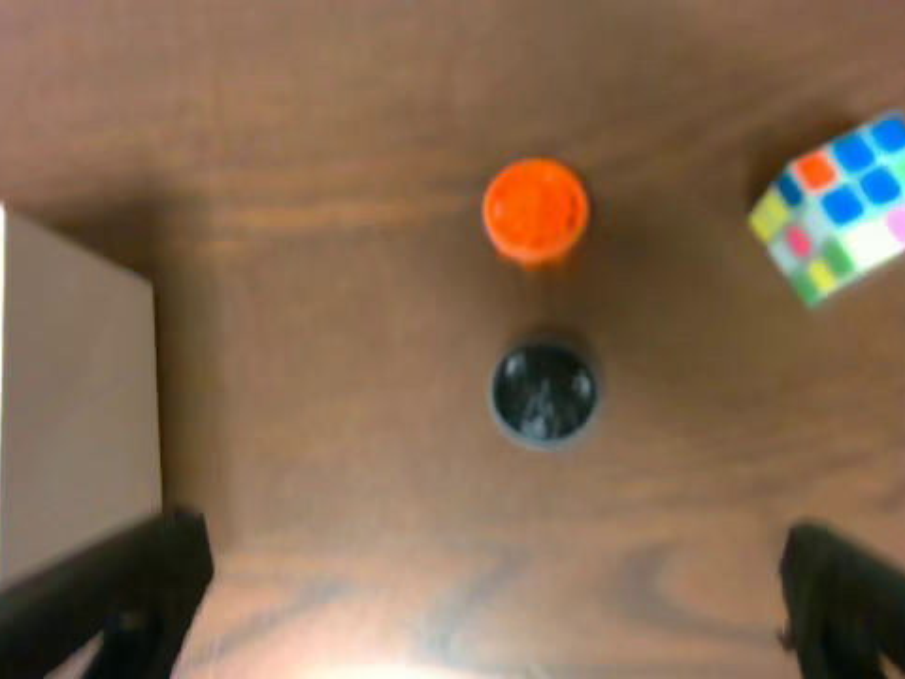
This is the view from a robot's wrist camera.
(1) On the image's horizontal axis, does the pastel puzzle cube located at (862, 198) fall left or right of the orange toy?
1: left
2: right
Solution: 2: right
(2) Is a 10 cm forward movement of the gripper going to overshoot the orange toy with the fingertips?
1: Yes
2: No
Solution: 2: No
(3) moving the gripper 50 cm forward: do the fingertips end up past the pastel puzzle cube located at (862, 198)?
1: Yes
2: No
Solution: 1: Yes
(4) As seen in this image, should the gripper go up or down to move away from the pastel puzzle cube located at (862, 198)?
1: down
2: up
Solution: 1: down
